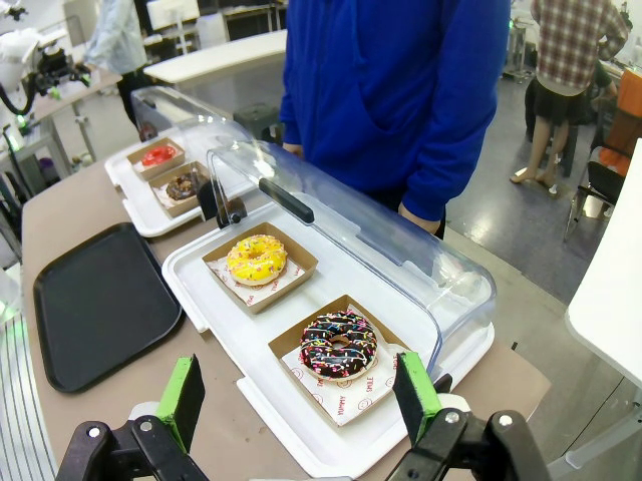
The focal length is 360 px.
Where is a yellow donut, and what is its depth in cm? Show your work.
Position in the image: (257, 258)
Endpoints: (231, 273), (283, 247)
Size in the image = sqrt((283 - 231)^2 + (273 - 247)^2) = 58 px
Actual size ≈ 9.1 cm
Distance from the camera = focal length * actual size / size in the image = 360 * 9.1 / 58 = 56.5 cm
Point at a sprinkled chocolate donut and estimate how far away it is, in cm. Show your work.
Position in the image: (346, 328)
Endpoints: (301, 345), (376, 345)
Size in the image = 376 - 301 = 75 px
Actual size ≈ 9.2 cm
Distance from the camera = focal length * actual size / size in the image = 360 * 9.2 / 75 = 44.2 cm
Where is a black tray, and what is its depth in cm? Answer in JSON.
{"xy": [105, 303], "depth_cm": 54.2}
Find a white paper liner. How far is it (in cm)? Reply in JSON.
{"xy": [344, 400], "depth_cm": 40.4}
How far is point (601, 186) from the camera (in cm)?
155.1
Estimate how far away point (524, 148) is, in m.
2.522
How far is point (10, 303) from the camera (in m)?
0.675
